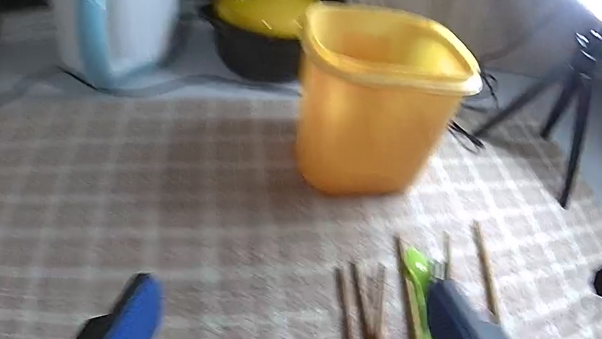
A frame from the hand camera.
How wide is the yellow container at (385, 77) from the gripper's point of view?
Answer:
126 millimetres
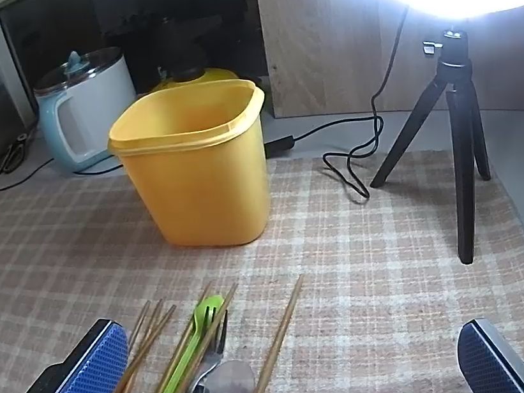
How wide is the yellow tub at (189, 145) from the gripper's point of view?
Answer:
132 millimetres
